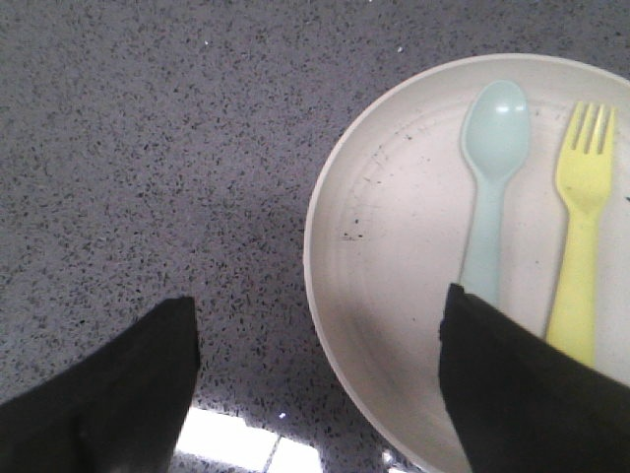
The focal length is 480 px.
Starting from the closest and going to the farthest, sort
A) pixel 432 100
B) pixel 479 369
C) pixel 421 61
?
pixel 479 369, pixel 432 100, pixel 421 61

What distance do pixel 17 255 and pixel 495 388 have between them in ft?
0.821

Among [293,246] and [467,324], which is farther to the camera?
[293,246]

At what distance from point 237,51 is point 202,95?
3.4cm

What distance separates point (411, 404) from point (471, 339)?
5.19 inches

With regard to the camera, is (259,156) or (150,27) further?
(150,27)

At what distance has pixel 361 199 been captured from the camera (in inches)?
9.71

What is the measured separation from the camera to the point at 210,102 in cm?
27.3

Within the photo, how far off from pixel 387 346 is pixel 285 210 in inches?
3.34

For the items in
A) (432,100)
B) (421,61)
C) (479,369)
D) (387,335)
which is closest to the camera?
(479,369)

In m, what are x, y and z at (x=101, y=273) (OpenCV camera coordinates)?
(-0.109, 0.030, 0.248)

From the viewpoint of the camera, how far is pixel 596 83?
0.241m

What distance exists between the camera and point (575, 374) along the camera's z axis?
0.077m

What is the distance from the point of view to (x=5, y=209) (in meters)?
0.262

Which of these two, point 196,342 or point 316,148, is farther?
point 316,148

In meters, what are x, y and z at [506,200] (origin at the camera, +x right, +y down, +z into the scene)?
(0.097, -0.007, 0.247)

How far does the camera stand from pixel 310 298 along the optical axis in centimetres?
21.2

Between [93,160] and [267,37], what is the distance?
0.396ft

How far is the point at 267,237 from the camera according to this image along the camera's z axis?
0.818 ft

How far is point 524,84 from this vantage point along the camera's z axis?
0.821 feet

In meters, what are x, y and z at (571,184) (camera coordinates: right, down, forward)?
(0.126, -0.015, 0.241)

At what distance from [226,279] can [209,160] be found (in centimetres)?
6.7

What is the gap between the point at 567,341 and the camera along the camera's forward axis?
8.52 inches
